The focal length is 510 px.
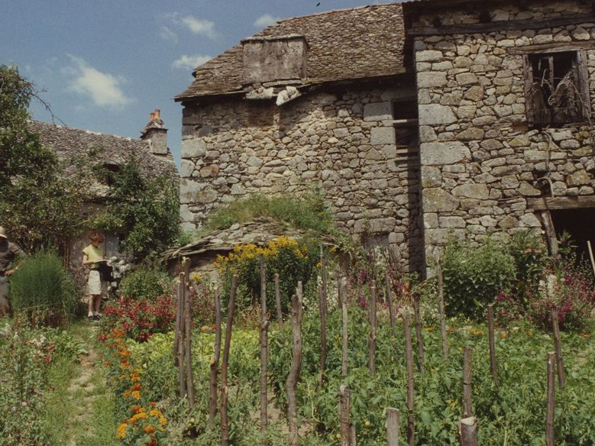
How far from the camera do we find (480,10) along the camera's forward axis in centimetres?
872

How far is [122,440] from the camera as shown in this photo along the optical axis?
3.77m

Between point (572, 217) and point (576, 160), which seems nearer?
point (576, 160)

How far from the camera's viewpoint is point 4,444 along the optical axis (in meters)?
3.57

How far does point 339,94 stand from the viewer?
10.4m

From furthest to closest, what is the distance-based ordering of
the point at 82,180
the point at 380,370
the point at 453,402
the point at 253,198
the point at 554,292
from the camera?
the point at 82,180 → the point at 253,198 → the point at 554,292 → the point at 380,370 → the point at 453,402

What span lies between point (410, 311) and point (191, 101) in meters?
6.62

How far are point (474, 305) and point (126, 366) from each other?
4987 mm

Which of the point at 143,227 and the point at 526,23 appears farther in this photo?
the point at 143,227

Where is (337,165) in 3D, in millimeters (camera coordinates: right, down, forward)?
(822, -1170, 10279)

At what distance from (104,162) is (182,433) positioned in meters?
11.0

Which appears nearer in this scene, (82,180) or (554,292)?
(554,292)

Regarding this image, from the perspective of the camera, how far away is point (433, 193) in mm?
8519

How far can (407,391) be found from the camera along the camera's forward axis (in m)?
3.27

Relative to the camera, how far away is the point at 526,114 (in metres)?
8.43

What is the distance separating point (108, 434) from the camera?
398 cm

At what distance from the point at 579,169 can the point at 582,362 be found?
4.08 metres

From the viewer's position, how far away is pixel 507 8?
8.66 m

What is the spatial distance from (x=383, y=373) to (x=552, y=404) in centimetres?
156

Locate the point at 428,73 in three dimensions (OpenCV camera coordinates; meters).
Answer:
(2.26, -2.57, 8.73)

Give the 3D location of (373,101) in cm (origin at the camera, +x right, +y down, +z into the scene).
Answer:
(153, -244, 1018)

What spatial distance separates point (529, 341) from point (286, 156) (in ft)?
21.4

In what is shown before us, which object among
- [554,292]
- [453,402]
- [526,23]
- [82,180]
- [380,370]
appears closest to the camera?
[453,402]
